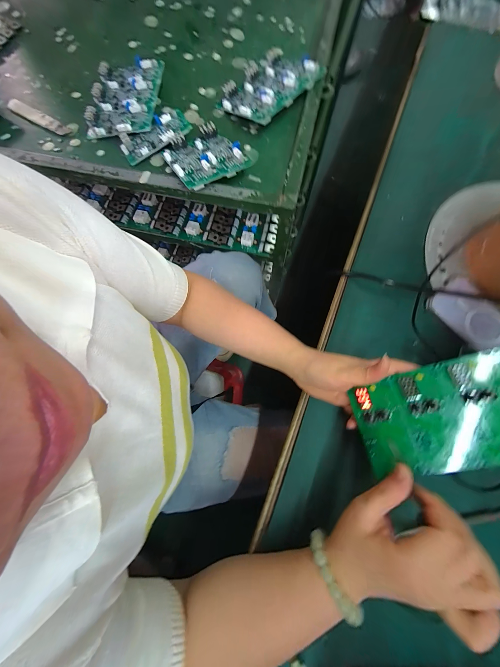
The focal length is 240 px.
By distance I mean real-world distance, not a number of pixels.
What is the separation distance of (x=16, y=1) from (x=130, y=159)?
49.6 cm

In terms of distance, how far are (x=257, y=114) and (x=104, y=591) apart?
0.554 m

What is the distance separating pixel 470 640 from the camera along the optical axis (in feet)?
0.575

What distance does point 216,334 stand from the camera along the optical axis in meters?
0.349

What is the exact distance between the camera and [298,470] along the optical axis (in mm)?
318

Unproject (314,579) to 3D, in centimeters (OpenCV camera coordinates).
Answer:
(6.4, 24.5, 23.7)

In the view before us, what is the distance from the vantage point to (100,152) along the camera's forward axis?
0.366 m

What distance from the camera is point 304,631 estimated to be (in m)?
0.218

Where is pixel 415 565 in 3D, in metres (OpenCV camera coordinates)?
(0.126, 0.177, 0.181)

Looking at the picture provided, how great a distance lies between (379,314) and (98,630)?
422 millimetres

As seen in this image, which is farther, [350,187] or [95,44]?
[350,187]

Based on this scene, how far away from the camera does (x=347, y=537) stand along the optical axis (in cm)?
21.7

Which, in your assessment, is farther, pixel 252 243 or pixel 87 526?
pixel 252 243

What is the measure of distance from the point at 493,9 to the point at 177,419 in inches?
40.57

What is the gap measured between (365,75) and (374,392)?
2114 mm

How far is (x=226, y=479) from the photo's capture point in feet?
1.484

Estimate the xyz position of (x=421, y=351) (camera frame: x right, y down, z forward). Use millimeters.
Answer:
(238, 24, 330)

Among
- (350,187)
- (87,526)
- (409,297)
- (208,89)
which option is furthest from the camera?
(350,187)

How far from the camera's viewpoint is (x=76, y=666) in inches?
5.40

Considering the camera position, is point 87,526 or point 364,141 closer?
point 87,526

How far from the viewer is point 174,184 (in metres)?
0.336

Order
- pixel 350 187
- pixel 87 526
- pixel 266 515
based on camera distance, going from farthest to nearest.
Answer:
pixel 350 187 → pixel 266 515 → pixel 87 526

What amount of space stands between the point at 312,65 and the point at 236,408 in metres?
0.627
